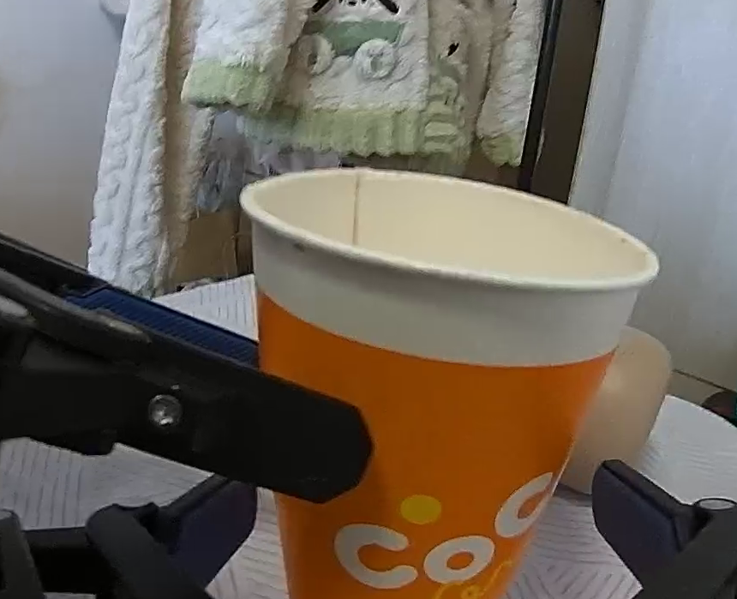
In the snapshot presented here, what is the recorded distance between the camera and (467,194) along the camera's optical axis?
0.515 ft

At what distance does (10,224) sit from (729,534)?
144.7 centimetres

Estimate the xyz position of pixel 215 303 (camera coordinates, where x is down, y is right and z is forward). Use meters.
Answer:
(0.002, -0.097, 0.398)

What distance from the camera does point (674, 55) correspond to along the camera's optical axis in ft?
2.465

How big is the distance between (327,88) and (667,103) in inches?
18.01

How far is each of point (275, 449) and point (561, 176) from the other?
989 millimetres

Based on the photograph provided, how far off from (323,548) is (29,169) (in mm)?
1365

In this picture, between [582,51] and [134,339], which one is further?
[582,51]

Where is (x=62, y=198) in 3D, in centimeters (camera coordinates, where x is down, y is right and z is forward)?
(-23.3, -69.8, 132.1)

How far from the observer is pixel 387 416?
0.370 feet

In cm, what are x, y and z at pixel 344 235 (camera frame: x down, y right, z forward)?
(-1.6, -0.6, 15.6)

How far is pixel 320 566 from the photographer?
0.138 meters

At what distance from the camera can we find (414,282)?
3.82 inches

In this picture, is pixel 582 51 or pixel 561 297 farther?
pixel 582 51

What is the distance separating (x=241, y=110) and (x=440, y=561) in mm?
609

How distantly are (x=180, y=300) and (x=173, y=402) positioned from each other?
12.94 inches

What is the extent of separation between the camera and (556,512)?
0.246 metres

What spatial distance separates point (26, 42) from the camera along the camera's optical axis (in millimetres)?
1125

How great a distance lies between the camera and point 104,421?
0.238ft

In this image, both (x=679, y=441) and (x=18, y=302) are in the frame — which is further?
(x=679, y=441)

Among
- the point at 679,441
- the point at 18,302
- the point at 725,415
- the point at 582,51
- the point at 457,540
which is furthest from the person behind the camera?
the point at 582,51

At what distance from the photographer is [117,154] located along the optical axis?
2.806ft

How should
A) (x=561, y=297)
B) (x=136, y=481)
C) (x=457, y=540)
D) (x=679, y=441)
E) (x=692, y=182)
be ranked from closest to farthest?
(x=561, y=297)
(x=457, y=540)
(x=136, y=481)
(x=679, y=441)
(x=692, y=182)
